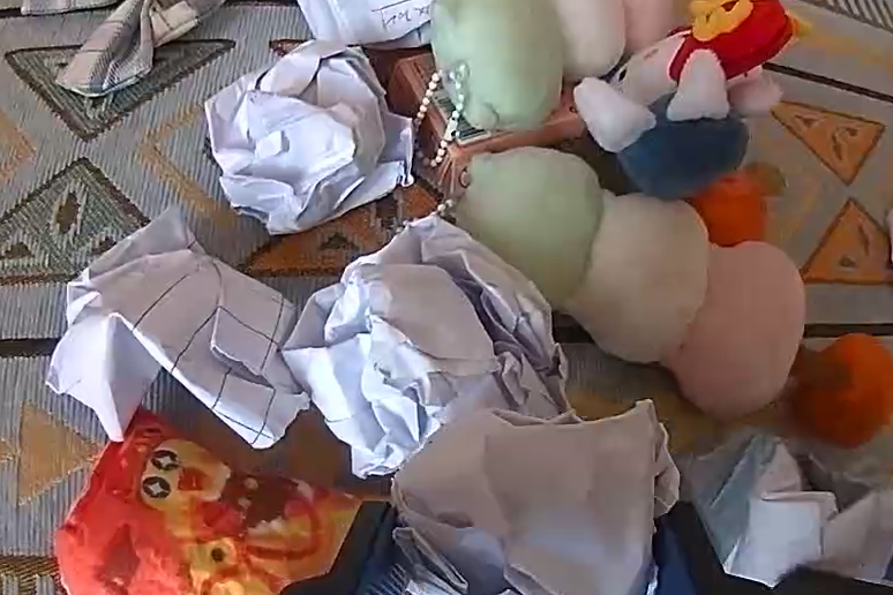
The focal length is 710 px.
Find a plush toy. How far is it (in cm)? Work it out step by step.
Pixel: (654, 293)
Edges: (595, 340), (664, 201)
Size in the image = √((664 − 595)² + (340 − 201)²) = 155 px
Real size ≈ 4.5 cm
Distance = focal length × real size / size in the image = 710 × 4.5 / 155 = 20.6 cm
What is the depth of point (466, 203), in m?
0.194
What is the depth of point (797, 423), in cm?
23.1
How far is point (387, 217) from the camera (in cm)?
20.9
